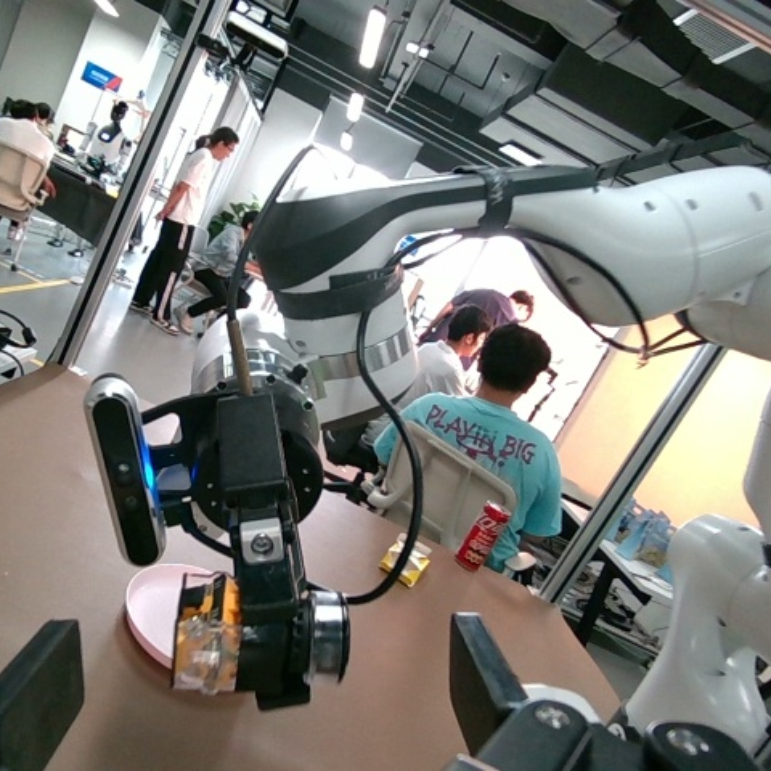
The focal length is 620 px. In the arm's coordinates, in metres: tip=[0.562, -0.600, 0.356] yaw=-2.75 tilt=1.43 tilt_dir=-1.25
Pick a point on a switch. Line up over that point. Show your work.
Switch: at (208, 635)
Going straight down, the gripper lands: below the picture
Gap right in the picture ≈ 0.012 m
Gap up in the picture ≈ 0.178 m
Picture right, in the arm's axes = (cos(yaw), sin(yaw)) = (cos(-2.75), sin(-2.75)) = (-0.924, -0.382)
Picture up, in the arm's axes = (-sin(yaw), cos(yaw)) = (0.382, -0.924)
Move = gap right × picture right + gap up × picture up = 0.012 × (-0.924, -0.382) + 0.178 × (0.382, -0.924) = (0.057, -0.169) m
New position = tip + move = (0.562, -0.600) + (0.057, -0.169) = (0.619, -0.769) m
Length of the move = √(0.057² + (-0.169)²) = 0.178 m
Lined up to begin with (within 0.02 m)? 0.178 ≥ 0.02, so no
